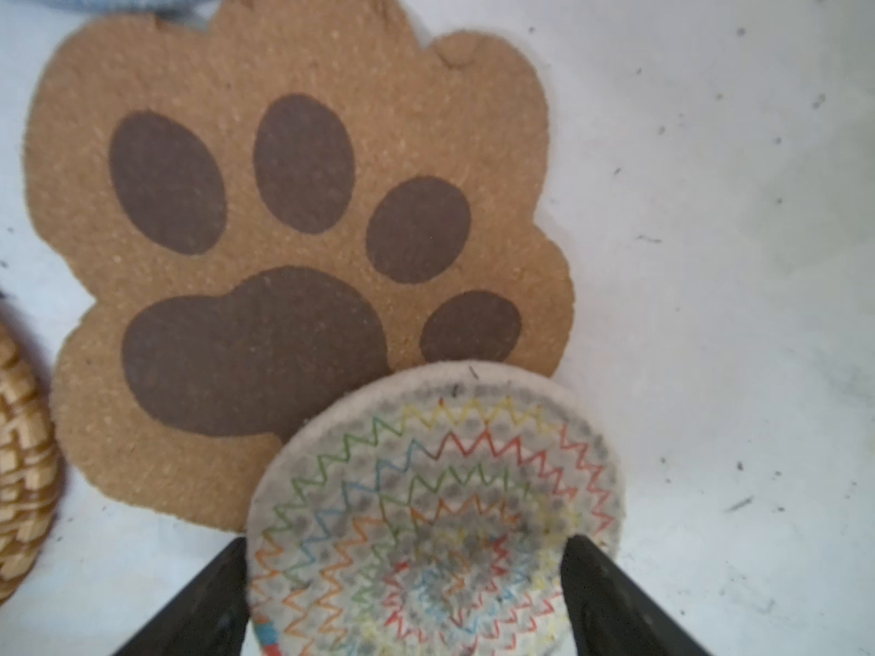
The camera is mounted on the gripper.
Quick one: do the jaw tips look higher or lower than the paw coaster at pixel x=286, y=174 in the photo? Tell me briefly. In the photo, the jaw tips appear lower than the paw coaster at pixel x=286, y=174.
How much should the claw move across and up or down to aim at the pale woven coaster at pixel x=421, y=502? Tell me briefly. Roughly 0.004 m to the right and 0.019 m up.
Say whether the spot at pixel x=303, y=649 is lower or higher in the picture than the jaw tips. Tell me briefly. The spot at pixel x=303, y=649 is lower in the picture.
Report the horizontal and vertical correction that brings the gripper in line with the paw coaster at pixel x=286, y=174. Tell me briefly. Slide 0.024 m to the left and 0.083 m up.
